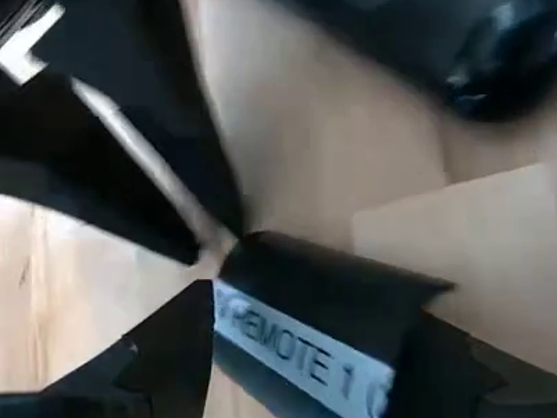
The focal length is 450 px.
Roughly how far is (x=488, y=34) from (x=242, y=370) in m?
0.084

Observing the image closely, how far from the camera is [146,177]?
113 mm

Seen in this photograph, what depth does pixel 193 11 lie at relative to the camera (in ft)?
0.455

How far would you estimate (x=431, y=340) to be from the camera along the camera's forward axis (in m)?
0.075

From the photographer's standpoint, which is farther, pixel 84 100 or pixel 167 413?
pixel 84 100

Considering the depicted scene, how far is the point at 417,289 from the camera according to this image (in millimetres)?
85

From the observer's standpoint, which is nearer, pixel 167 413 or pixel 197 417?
pixel 167 413

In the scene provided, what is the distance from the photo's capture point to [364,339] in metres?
0.085

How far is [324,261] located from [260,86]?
5.2cm

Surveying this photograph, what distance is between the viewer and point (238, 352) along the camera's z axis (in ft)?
0.340

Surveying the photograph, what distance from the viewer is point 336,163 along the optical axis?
10.5 centimetres

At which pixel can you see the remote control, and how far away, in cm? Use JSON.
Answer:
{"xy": [320, 354], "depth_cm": 8.9}

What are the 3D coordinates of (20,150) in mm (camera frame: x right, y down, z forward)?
(-56, -13, 94)

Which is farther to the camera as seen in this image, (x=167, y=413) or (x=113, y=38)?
(x=113, y=38)

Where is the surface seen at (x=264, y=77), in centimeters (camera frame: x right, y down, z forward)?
(-0.4, -3.5, 12.0)

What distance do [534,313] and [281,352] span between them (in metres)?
0.047

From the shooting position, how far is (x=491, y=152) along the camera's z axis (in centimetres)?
8.5
